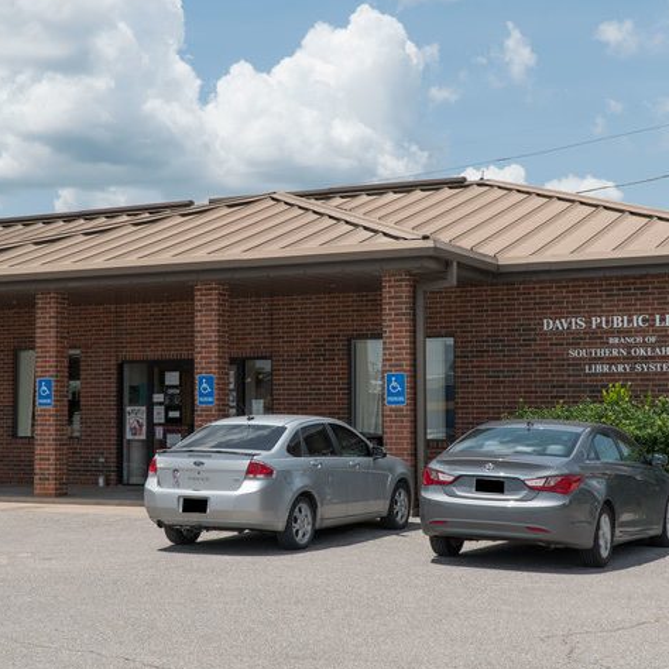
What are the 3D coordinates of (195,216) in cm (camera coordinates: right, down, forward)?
(-240, -203, 2179)

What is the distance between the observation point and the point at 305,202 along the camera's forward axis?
68.5 feet

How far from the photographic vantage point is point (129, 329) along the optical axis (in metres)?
22.8

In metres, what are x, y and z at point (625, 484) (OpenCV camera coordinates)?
(2.94, 1.52, 12.95)

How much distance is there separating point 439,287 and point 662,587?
22.9 feet

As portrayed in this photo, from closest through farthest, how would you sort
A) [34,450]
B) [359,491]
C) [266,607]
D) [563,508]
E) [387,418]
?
[266,607] < [563,508] < [359,491] < [387,418] < [34,450]

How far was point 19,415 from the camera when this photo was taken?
23.9 m

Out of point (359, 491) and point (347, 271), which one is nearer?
point (359, 491)

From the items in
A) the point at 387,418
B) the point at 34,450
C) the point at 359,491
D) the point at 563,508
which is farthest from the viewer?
the point at 34,450

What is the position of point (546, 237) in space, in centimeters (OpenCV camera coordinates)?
(327, -149, 1970)

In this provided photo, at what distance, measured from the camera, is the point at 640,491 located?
13293 millimetres

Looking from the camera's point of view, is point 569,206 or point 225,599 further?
point 569,206

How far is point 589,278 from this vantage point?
1865cm

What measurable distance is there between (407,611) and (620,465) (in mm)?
4138

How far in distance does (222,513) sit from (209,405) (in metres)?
5.60

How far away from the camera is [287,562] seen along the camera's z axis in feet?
41.0

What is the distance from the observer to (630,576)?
11884 mm

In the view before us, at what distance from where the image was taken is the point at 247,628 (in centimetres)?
893

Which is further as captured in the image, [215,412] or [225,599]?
[215,412]

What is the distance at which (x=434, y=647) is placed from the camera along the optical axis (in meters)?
8.36

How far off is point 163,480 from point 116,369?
9.69 meters

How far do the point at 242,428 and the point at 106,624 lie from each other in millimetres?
5162

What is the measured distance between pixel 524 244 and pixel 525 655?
39.3 ft
